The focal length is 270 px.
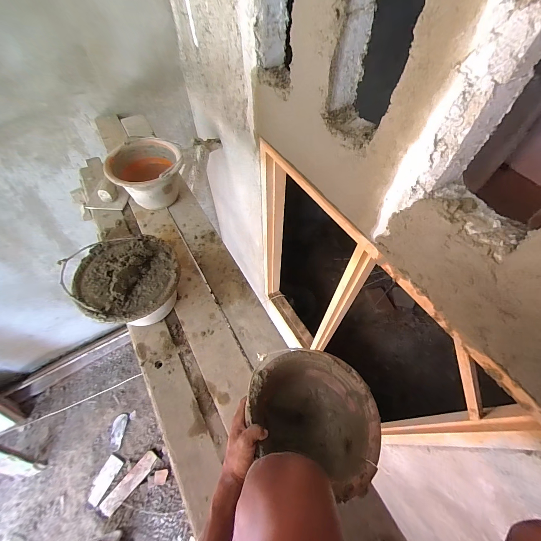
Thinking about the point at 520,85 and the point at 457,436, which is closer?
the point at 520,85

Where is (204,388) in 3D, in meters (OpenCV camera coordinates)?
(-0.169, 0.303, 0.688)

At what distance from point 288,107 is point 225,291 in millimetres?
583

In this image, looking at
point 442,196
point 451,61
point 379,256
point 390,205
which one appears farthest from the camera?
point 379,256

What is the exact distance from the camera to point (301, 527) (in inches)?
10.71

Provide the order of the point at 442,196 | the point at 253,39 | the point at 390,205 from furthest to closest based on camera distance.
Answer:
1. the point at 253,39
2. the point at 390,205
3. the point at 442,196

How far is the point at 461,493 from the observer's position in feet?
3.108

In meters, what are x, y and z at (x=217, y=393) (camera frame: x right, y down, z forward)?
(-0.135, 0.312, 0.680)

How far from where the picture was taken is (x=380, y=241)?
0.691 meters

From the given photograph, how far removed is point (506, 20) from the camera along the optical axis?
32.8 centimetres

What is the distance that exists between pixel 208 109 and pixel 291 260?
4.252ft

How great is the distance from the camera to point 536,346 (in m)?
0.472

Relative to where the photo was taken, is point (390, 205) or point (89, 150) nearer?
point (390, 205)

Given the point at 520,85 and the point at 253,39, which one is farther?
the point at 253,39

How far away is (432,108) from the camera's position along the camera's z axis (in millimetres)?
440

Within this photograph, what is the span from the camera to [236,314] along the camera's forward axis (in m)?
0.794

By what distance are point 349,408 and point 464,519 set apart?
985 millimetres

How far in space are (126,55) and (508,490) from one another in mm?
2286

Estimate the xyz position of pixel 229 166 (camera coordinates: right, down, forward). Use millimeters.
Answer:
(-227, -582, 1497)

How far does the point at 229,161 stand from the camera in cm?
147.7

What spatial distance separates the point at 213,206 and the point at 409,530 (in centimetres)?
248.7

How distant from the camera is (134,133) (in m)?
1.465

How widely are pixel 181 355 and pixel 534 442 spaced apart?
82.8cm
